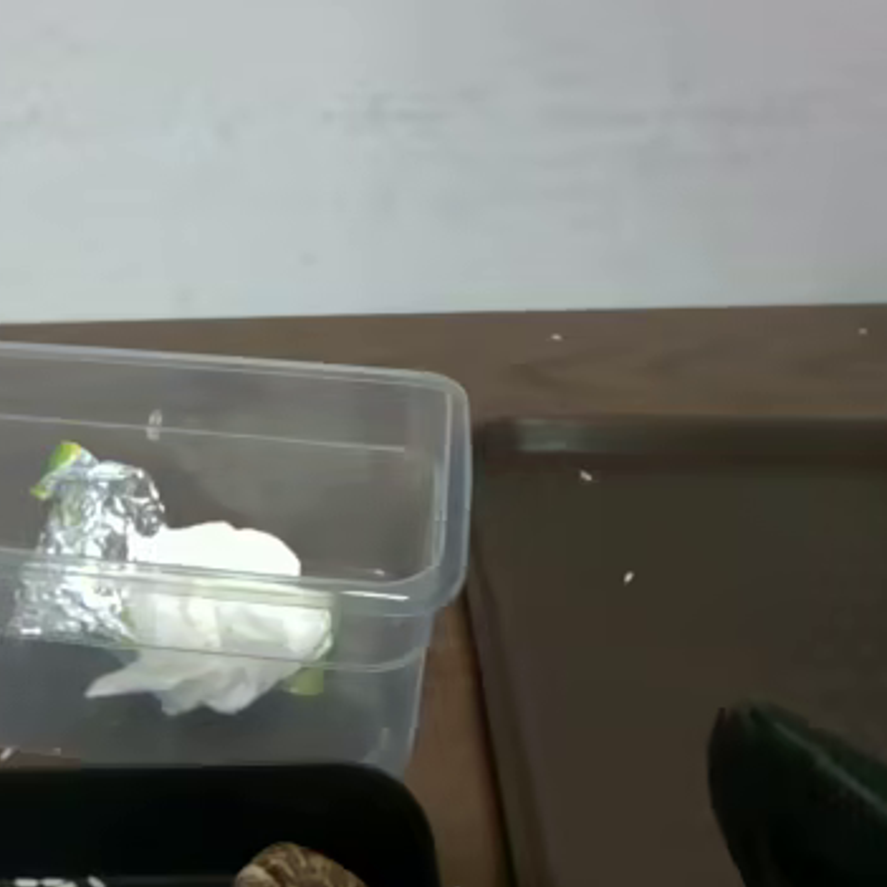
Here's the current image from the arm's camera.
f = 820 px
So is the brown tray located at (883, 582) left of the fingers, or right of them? Right, that's it.
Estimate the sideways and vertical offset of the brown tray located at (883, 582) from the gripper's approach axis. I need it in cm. It's 24.6 centimetres right and 13.7 centimetres down.
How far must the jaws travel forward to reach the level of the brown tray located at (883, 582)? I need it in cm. Approx. 23.0 centimetres.
